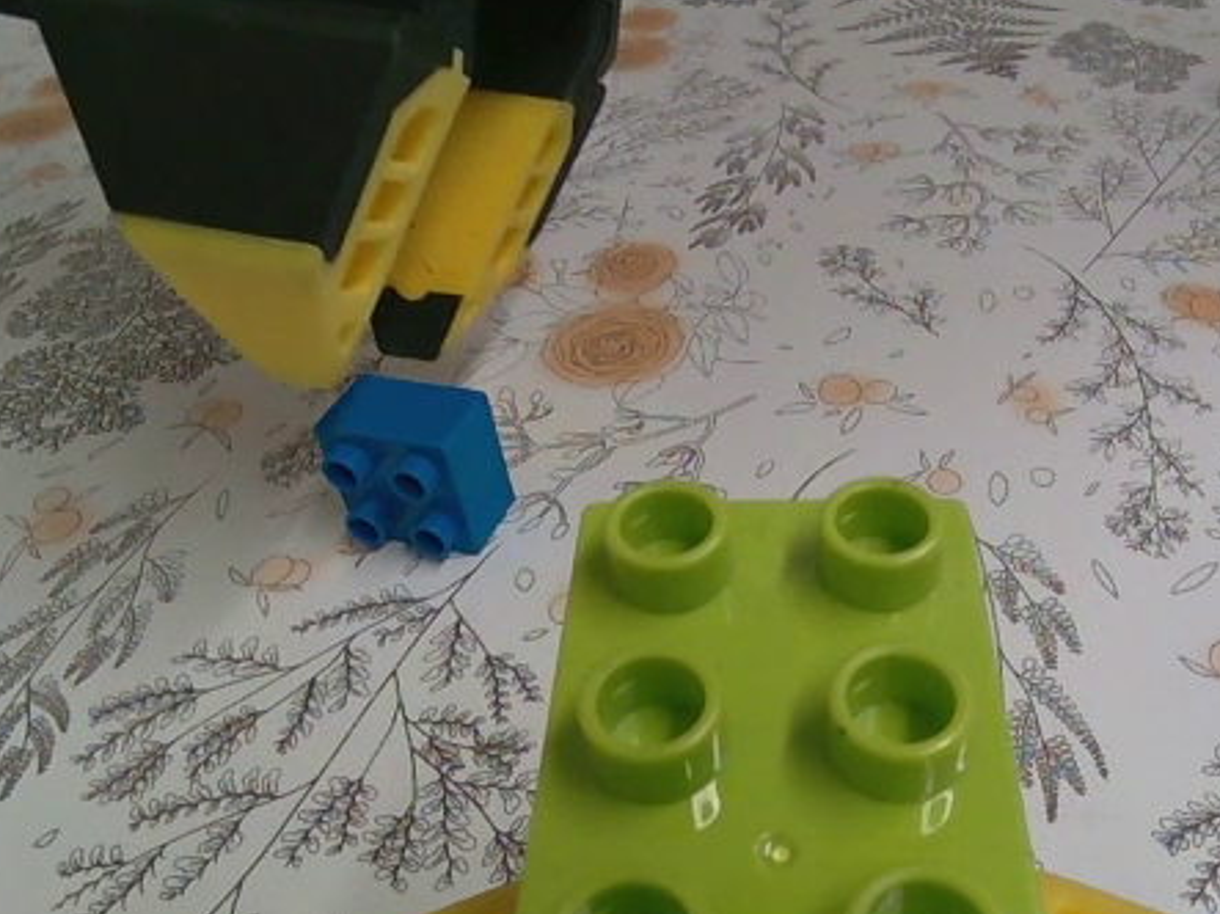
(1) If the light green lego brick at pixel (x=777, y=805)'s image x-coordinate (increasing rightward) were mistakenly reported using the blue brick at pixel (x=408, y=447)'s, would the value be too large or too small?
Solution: too small
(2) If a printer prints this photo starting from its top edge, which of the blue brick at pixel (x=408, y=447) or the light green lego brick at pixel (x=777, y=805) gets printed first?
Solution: the blue brick
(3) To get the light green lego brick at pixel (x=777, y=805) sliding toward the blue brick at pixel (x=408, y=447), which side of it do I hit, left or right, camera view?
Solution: right
